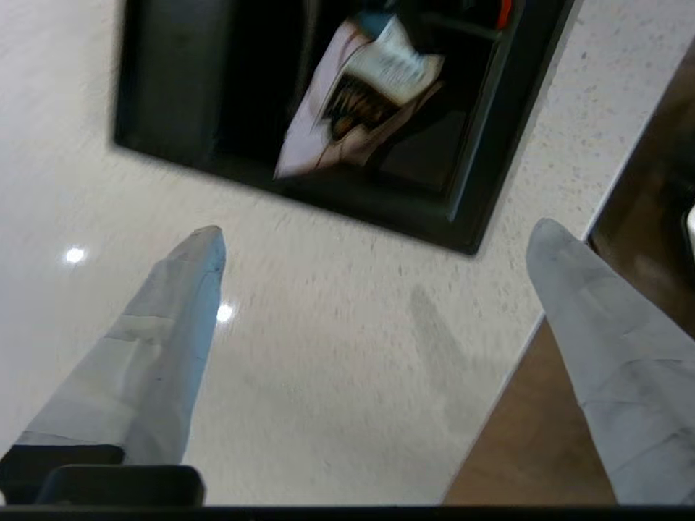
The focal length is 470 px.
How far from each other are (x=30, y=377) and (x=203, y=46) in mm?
312

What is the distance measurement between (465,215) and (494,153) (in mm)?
40

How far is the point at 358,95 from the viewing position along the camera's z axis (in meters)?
0.229

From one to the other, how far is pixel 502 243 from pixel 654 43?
0.131m

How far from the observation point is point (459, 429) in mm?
343

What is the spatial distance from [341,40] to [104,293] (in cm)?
26.7

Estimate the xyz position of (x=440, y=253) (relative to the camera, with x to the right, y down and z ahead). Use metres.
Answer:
(0.059, -0.004, 0.306)

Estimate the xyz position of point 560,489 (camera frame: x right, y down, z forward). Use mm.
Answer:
(544, 587, 1208)

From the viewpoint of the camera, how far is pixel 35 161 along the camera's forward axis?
331mm

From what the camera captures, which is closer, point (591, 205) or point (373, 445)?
point (591, 205)

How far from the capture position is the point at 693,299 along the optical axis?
102.3cm

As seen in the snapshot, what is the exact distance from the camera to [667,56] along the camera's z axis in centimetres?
25.5

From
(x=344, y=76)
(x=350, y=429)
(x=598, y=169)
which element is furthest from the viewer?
(x=350, y=429)

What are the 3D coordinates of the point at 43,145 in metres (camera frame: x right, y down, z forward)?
(-0.216, -0.082, 0.327)

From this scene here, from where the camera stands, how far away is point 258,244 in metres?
0.324

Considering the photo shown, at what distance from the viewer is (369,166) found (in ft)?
0.929

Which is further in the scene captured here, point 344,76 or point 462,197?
point 462,197

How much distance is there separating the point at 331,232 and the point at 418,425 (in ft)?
0.518

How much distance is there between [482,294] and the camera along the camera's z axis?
12.21 inches

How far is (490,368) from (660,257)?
2.935 feet

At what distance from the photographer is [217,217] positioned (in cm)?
32.2

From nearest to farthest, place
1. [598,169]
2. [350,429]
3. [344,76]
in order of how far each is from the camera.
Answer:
[344,76]
[598,169]
[350,429]
